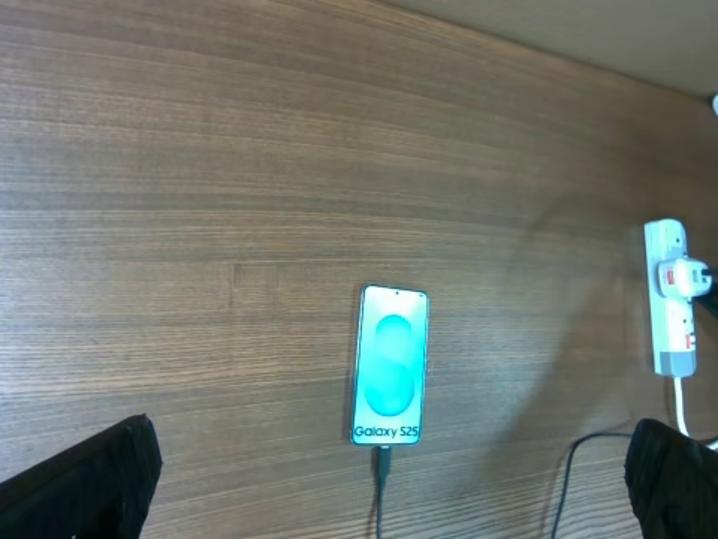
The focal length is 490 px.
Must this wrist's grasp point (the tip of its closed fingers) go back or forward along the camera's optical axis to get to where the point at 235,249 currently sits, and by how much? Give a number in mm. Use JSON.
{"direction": "forward", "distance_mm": 327}

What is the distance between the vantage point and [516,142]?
554mm

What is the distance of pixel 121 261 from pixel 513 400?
1.299 ft

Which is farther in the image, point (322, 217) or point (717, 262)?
point (717, 262)

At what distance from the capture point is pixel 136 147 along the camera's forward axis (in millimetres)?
405

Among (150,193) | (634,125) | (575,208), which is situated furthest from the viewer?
(634,125)

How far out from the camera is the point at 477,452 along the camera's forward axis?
48.3 centimetres

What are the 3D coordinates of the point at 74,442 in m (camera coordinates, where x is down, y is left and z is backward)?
(0.124, 0.203, -0.364)

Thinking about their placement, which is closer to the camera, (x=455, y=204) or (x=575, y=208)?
(x=455, y=204)

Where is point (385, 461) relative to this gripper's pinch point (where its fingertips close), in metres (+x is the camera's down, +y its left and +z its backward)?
(0.142, -0.018, -0.348)

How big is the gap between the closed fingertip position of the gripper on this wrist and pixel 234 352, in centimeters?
33.6

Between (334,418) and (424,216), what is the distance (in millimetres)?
215

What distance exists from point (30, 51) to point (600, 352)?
62.7 cm

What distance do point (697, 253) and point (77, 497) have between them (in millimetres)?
791

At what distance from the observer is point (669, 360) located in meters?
0.581

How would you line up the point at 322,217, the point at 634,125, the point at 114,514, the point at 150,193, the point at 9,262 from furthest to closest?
the point at 634,125
the point at 322,217
the point at 150,193
the point at 9,262
the point at 114,514

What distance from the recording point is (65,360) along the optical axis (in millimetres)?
368

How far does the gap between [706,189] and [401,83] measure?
51.6 centimetres

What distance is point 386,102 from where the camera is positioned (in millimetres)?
496

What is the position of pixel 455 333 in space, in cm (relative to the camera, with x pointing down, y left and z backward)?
(6.5, -10.0, -49.1)

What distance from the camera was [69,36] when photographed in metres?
0.398

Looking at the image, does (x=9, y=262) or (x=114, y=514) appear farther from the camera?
(x=9, y=262)

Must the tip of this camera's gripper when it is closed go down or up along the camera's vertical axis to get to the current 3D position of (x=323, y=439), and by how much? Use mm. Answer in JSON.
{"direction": "down", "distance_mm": 115}

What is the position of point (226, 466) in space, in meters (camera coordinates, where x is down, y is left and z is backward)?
(0.158, 0.105, -0.398)

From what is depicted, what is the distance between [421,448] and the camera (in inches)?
18.14

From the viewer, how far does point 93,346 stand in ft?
1.233

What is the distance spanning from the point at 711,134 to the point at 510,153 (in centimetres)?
41.2
